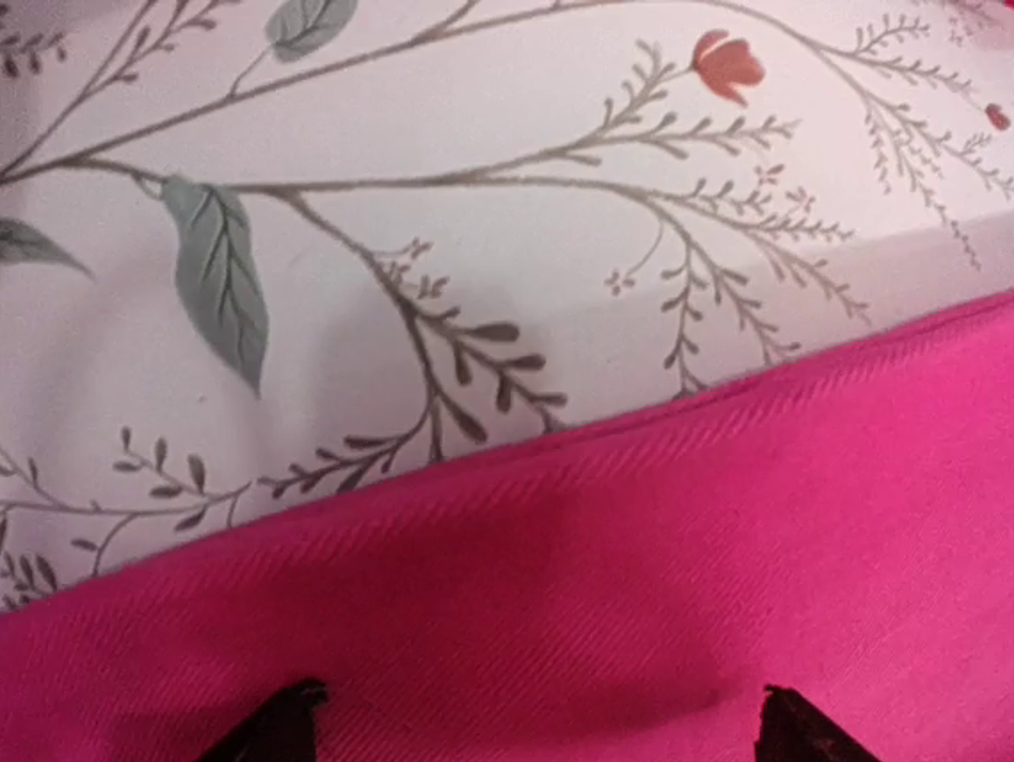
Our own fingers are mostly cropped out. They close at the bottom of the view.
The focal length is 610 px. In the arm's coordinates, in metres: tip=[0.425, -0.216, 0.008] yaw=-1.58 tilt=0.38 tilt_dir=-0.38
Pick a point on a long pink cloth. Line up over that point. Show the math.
Long pink cloth: at (545, 627)
Spot straight below the gripper: (532, 715)
Offset right in the picture ~ 0.002 m
Offset up in the picture ~ 0.017 m
Picture right, in the arm's axes = (cos(yaw), sin(yaw)) = (cos(-1.58), sin(-1.58)) = (-0.009, -1.000)
Picture up, in the arm's axes = (-sin(yaw), cos(yaw)) = (1.000, -0.009)
Move = offset right * picture right + offset up * picture up = 0.002 * (-0.009, -1.000) + 0.017 * (1.000, -0.009) = (0.017, -0.002) m
Target = tip + move = (0.425, -0.216) + (0.017, -0.002) = (0.442, -0.218) m
Length of the move = sqrt(0.017**2 + (-0.002)**2) = 0.017 m
Lined up already (within 0.02 m)? 0.017 < 0.02, so yes
